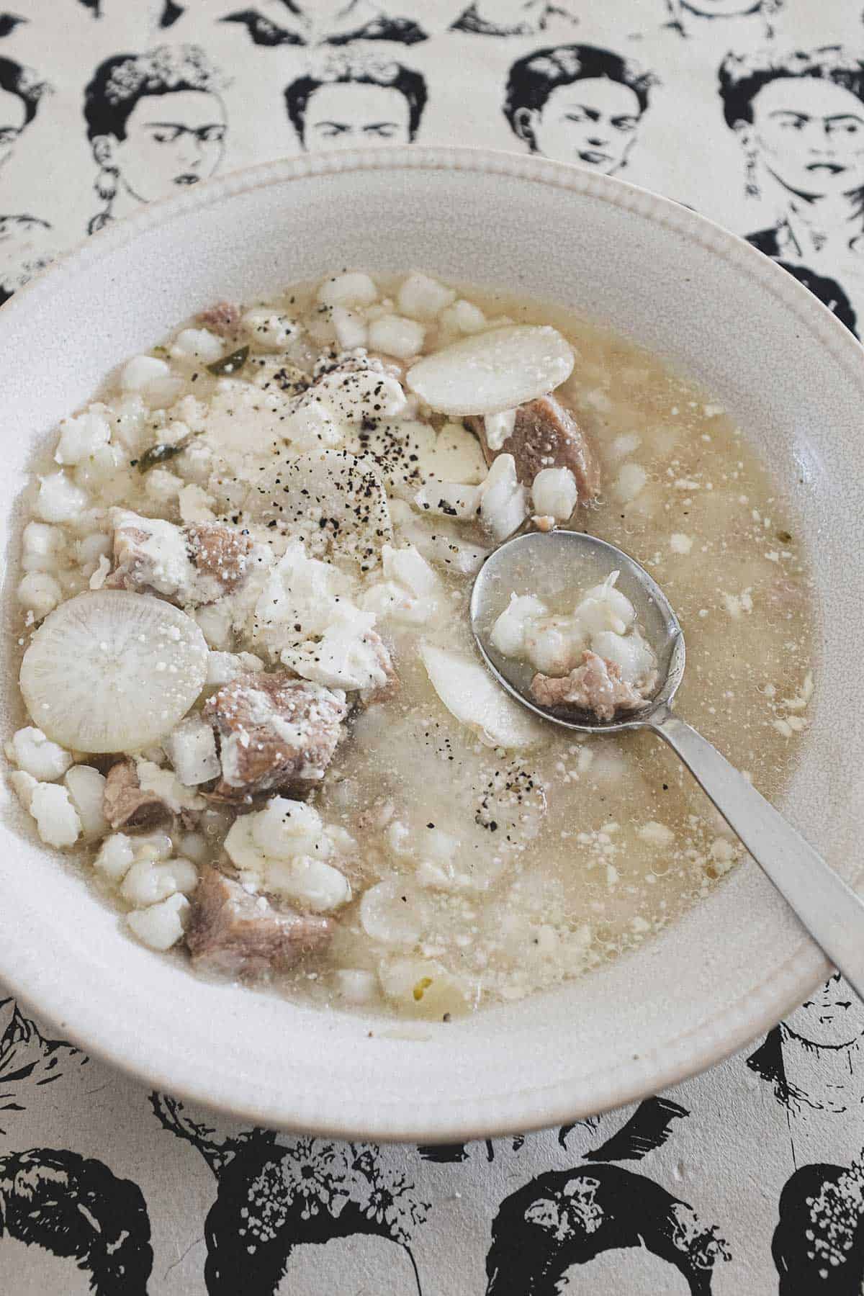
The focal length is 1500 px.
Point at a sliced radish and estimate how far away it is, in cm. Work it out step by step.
Location: (113, 670)
Opposite edges: (24, 696), (205, 643)
Size in the image = √((205 − 24)² + (696 − 643)²) = 189 px
Real size ≈ 4.6 cm
Depth = focal length × real size ÷ size in the image = 1500 × 4.6 ÷ 189 = 36.5 cm
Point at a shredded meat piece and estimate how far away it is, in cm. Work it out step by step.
Location: (248, 929)
Opposite edges: (192, 918), (322, 946)
Size in the image = √((322 − 192)² + (946 − 918)²) = 133 px
Real size ≈ 3.0 cm
Depth = focal length × real size ÷ size in the image = 1500 × 3.0 ÷ 133 = 33.8 cm
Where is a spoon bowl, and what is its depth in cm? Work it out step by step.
Location: (573, 574)
Opposite edges: (489, 554), (677, 688)
Size in the image = √((677 − 489)² + (688 − 554)²) = 231 px
Real size ≈ 6.0 cm
Depth = focal length × real size ÷ size in the image = 1500 × 6.0 ÷ 231 = 39.0 cm
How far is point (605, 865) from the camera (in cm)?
35.7
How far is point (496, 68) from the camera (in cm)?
49.8
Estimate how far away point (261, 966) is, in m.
0.34
